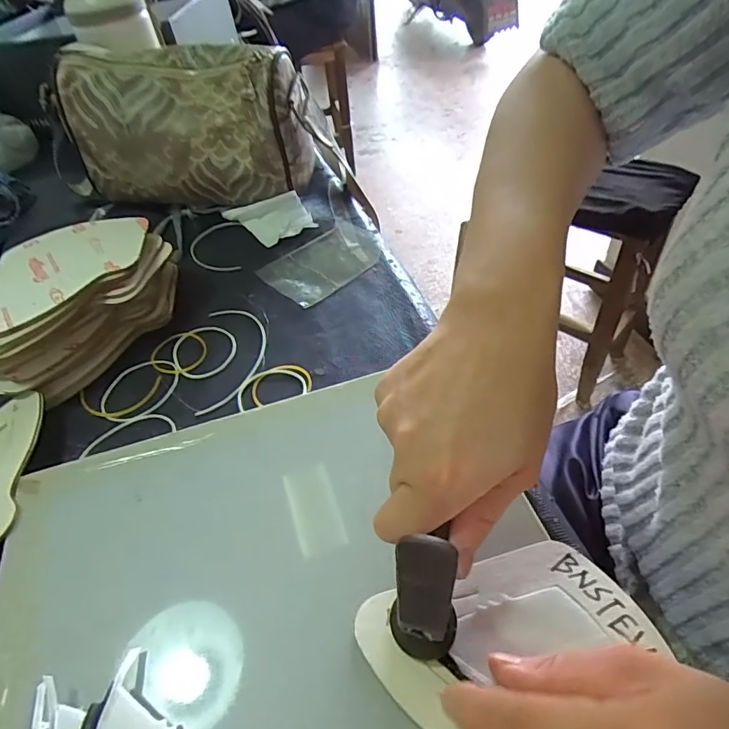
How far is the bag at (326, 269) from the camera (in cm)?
46.2
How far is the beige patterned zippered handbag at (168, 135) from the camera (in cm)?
50.2
